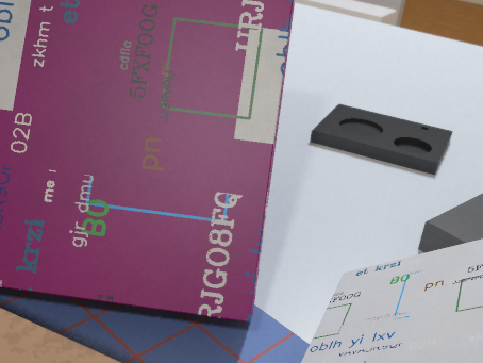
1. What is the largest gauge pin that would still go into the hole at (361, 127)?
4cm
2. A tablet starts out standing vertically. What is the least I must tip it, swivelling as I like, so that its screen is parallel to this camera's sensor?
28 deg
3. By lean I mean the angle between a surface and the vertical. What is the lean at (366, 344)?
55 deg
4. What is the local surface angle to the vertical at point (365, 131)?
84 deg
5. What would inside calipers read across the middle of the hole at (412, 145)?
3cm
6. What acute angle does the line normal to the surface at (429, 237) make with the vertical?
90 deg
